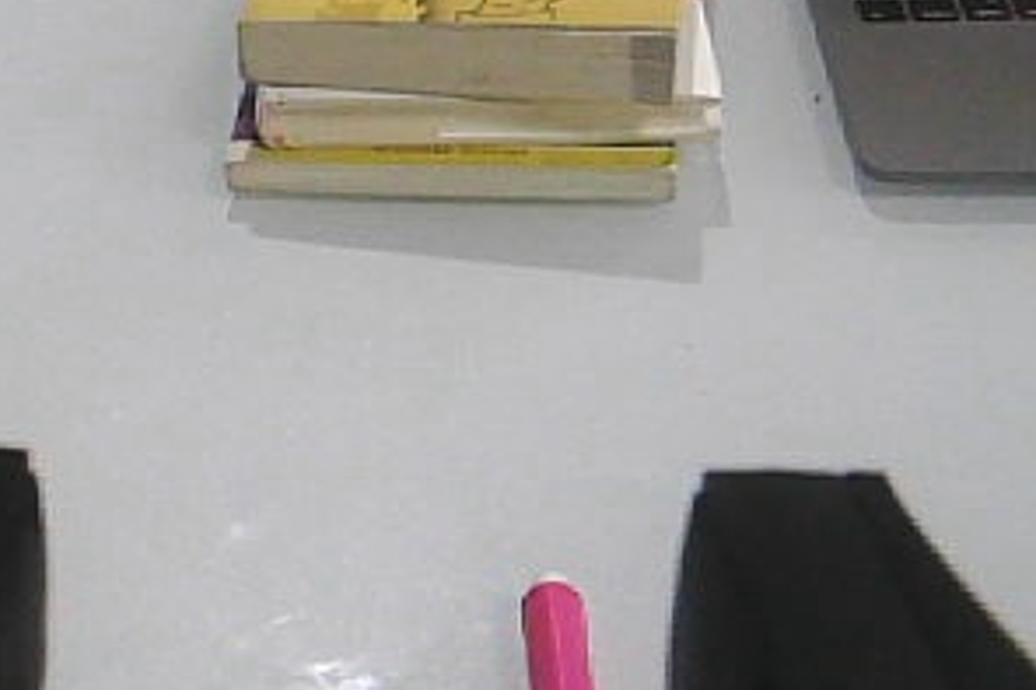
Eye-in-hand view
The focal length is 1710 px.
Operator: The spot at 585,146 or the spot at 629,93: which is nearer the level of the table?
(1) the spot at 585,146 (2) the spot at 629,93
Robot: (1) the spot at 585,146
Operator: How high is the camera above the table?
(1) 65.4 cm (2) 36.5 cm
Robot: (2) 36.5 cm
